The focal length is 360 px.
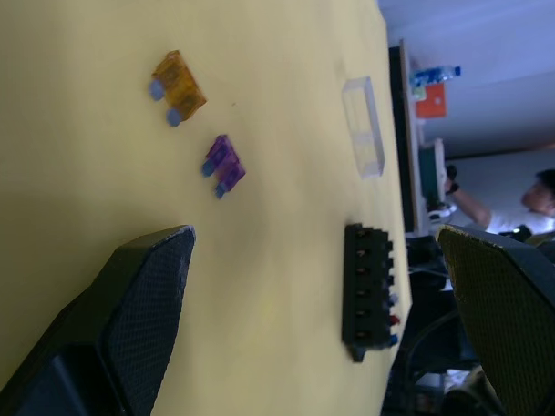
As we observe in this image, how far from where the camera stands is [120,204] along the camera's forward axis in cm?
9.0

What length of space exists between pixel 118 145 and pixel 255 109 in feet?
0.259

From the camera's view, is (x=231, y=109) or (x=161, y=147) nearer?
(x=161, y=147)

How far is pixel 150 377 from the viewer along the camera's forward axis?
71mm

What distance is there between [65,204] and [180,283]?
31mm

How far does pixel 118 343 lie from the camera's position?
0.194 feet

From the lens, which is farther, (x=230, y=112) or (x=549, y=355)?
(x=230, y=112)

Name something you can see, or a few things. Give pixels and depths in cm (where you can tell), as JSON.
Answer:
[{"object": "fuse box", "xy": [368, 289], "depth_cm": 26.9}, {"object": "person", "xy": [547, 200]}, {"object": "clear cover", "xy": [364, 126]}]

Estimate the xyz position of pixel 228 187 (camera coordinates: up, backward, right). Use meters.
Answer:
(0.008, -0.131, -0.018)

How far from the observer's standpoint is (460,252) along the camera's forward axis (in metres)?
0.090

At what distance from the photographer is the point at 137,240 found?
78 millimetres

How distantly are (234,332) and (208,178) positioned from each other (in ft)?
0.179

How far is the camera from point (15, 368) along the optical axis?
71 mm

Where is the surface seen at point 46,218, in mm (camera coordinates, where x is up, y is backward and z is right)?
(-2, -74, -48)

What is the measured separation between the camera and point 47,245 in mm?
74

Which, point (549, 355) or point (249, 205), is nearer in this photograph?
point (549, 355)

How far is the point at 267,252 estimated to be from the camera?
15.8 centimetres
